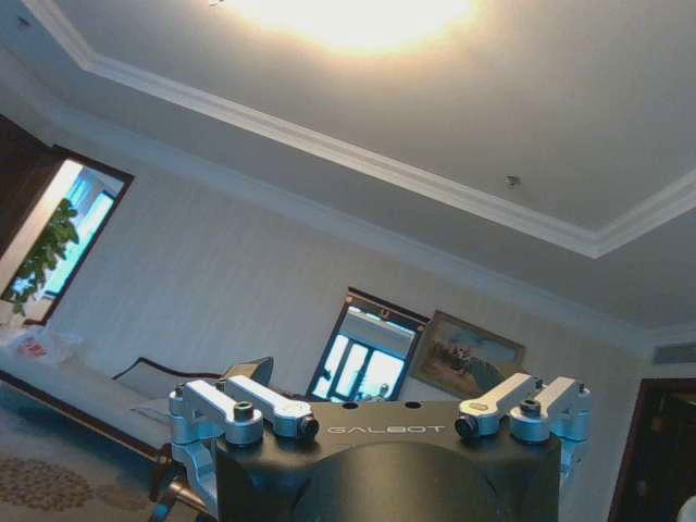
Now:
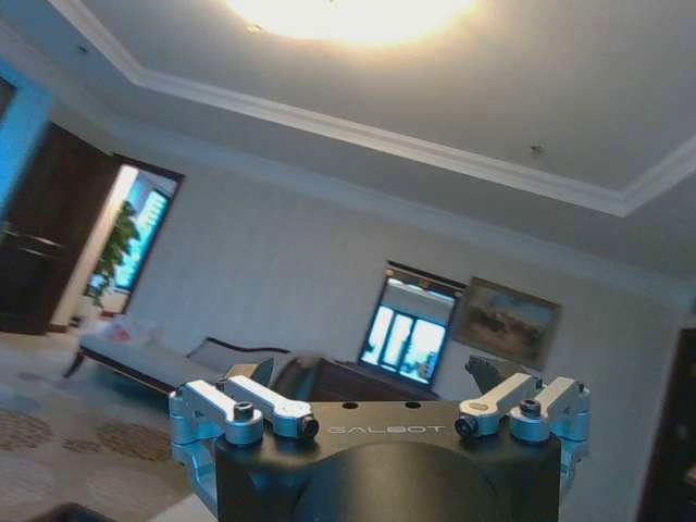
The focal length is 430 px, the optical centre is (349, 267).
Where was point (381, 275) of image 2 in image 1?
[340, 301]
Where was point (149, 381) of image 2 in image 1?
[62, 406]
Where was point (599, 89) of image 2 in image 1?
[587, 118]
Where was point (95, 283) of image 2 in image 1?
[18, 287]
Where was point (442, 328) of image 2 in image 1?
[400, 362]
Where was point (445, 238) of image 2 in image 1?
[410, 267]
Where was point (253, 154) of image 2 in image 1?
[213, 161]
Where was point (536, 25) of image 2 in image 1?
[529, 39]
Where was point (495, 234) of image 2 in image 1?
[462, 267]
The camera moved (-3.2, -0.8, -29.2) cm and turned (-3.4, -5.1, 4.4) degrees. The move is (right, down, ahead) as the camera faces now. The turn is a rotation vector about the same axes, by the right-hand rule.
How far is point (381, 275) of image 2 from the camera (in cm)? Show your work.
Match in image 1: (340, 301)
Lens distortion: small
Corrected for the turn = (340, 301) rotated by (3.4, 5.1, -4.4) degrees = (380, 275)
Disparity in x = 380 − 381 = -1 px, too small to triangulate
Estimated depth ≈ 407.0 cm
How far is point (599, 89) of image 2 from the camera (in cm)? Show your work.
Match in image 1: (587, 118)
Lens distortion: small
Corrected for the turn = (587, 118) rotated by (3.4, 5.1, -4.4) degrees = (632, 58)
Disparity in x = 632 − 599 = 33 px
Pixels from centre = 632 − 349 = 283 px
Depth = (focal length × move right − pixels from centre × move ahead) / disparity = (430 × (-3.2) − 283 × (-29.2)) / 33 = (-1376 − (-8263.6)) / 33 = 6887.6 / 33 = 208.7 cm
